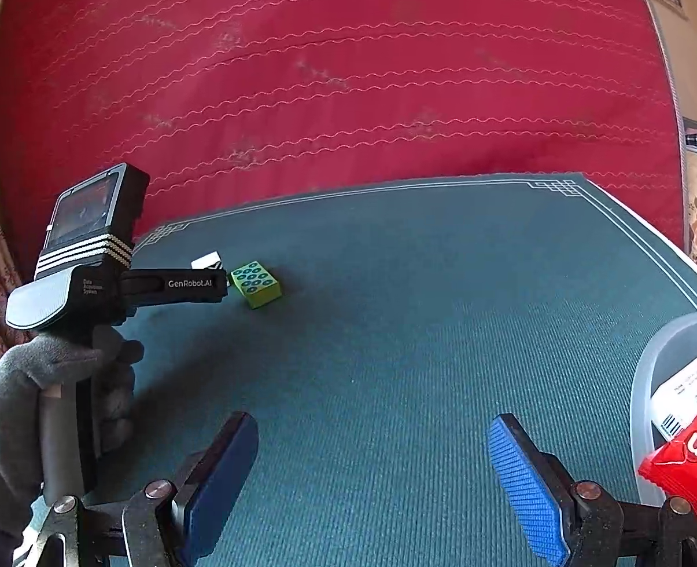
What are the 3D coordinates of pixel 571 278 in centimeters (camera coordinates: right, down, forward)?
(18.8, -0.8, 26.1)

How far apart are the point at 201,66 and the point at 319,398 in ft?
2.092

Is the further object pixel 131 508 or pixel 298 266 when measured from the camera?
pixel 298 266

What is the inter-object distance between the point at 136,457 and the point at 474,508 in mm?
198

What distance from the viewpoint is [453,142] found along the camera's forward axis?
574mm

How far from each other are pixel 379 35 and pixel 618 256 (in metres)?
0.523

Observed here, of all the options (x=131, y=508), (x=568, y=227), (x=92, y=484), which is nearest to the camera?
(x=131, y=508)

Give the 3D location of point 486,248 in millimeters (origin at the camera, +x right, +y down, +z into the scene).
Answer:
(131, -36, 324)

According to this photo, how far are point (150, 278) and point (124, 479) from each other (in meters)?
0.127

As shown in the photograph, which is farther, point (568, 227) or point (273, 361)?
point (568, 227)

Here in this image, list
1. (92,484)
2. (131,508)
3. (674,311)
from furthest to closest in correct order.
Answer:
(674,311) > (92,484) > (131,508)

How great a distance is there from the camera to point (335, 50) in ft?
1.740

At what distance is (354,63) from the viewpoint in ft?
1.759

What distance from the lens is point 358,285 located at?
0.991ft

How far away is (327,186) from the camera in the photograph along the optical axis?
24.07 inches

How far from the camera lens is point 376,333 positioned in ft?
0.804

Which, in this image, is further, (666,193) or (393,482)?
(666,193)

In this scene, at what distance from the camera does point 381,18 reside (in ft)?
1.676

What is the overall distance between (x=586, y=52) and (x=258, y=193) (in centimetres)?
71.6

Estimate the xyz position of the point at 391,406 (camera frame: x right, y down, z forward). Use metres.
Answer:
(0.024, 0.068, 0.189)

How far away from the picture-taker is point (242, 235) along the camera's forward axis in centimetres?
45.0

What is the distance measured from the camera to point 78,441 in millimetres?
138

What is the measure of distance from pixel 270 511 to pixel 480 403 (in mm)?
124
